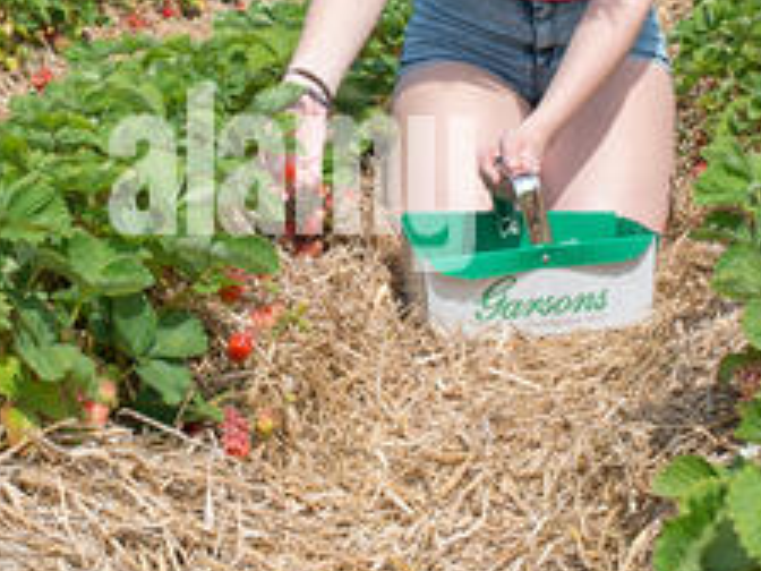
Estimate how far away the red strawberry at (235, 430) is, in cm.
278.9
